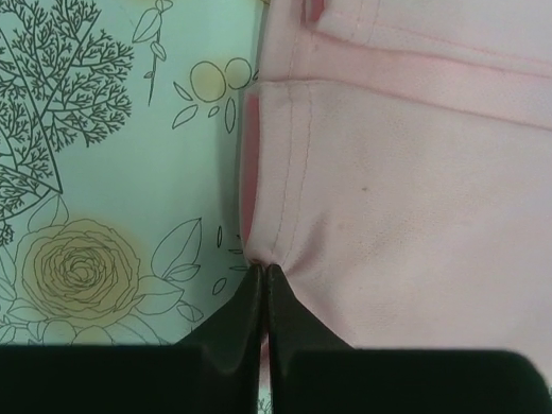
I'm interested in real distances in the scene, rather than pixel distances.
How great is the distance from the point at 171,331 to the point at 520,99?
6.06 inches

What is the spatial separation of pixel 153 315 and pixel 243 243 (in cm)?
4.3

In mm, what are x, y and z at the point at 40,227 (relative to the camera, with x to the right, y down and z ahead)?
(-77, 7, 135)

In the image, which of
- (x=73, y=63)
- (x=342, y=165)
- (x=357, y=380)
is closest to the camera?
(x=357, y=380)

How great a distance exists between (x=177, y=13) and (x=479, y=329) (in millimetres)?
167

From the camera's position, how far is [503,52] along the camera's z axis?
147mm

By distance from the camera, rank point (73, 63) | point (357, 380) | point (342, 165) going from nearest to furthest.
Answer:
point (357, 380) → point (73, 63) → point (342, 165)

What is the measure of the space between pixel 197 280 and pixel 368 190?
0.228 ft

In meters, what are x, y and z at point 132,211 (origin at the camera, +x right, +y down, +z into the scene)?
(-0.048, 0.002, 0.139)

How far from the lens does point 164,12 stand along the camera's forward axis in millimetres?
127

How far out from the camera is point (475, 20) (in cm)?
14.2

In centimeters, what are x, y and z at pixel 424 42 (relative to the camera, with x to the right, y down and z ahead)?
(4.9, -5.4, 14.0)

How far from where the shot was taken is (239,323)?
3.62 inches

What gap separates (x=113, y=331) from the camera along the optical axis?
14.8cm

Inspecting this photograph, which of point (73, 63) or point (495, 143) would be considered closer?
point (73, 63)

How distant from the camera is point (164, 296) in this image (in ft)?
0.49

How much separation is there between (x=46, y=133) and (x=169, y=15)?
0.05 m

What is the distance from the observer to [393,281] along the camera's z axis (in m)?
0.16

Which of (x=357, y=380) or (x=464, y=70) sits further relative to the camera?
(x=464, y=70)

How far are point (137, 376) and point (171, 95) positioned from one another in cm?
11.4

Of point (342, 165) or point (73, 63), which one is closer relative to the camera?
point (73, 63)

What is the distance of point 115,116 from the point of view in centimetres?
13.1

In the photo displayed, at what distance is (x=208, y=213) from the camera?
5.68 inches
